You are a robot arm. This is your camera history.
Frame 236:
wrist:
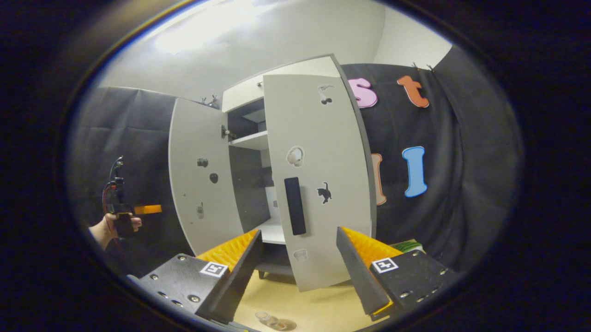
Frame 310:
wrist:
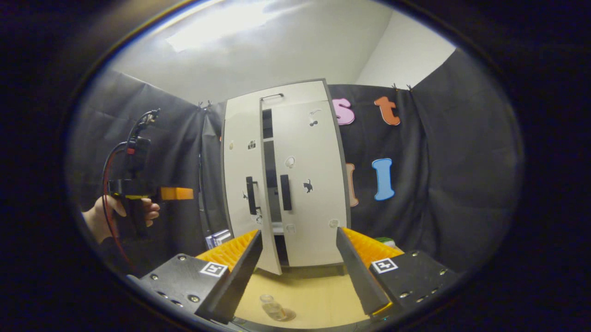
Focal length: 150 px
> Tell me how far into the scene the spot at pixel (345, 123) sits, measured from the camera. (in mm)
Around 924 millimetres.
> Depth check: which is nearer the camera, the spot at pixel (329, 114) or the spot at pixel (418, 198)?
The spot at pixel (329, 114).
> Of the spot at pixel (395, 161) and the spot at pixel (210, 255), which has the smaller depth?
The spot at pixel (210, 255).
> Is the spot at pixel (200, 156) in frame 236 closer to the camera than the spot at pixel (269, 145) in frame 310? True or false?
True.
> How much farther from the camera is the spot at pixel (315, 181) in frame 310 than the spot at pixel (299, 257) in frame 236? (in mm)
224 millimetres.
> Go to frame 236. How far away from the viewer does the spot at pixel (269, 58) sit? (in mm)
Around 1250 millimetres.
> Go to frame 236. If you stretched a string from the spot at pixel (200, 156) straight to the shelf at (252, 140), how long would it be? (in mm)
Around 223 millimetres.
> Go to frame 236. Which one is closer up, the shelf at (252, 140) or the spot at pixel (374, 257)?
The spot at pixel (374, 257).
